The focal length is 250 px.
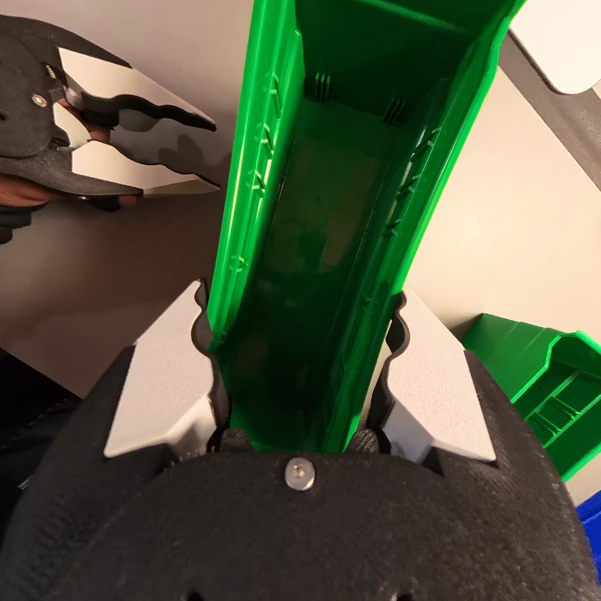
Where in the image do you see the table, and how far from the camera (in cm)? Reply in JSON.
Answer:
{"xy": [487, 227], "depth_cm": 27.2}

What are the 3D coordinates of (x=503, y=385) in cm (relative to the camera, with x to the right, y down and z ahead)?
(17.7, 7.4, 22.0)

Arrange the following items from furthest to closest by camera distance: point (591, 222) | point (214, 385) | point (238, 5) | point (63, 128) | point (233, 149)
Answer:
point (591, 222), point (238, 5), point (63, 128), point (233, 149), point (214, 385)

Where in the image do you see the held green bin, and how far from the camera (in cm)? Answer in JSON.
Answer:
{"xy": [325, 227], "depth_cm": 19.1}

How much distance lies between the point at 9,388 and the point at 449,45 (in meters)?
0.55

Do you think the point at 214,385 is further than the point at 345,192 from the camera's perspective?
No

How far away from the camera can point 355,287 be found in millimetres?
176

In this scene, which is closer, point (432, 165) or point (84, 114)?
point (432, 165)

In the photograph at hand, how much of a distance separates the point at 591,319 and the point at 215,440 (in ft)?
1.42

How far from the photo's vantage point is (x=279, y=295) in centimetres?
20.2

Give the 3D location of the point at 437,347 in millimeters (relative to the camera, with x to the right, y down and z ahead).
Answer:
(48, 16, 88)

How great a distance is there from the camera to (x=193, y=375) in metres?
0.07

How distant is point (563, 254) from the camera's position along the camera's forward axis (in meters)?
0.28

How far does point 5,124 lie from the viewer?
147 millimetres

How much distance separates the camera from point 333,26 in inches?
5.27

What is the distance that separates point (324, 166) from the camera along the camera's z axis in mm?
184

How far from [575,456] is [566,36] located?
380mm

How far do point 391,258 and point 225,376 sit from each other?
0.450 feet

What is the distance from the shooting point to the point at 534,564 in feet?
0.14
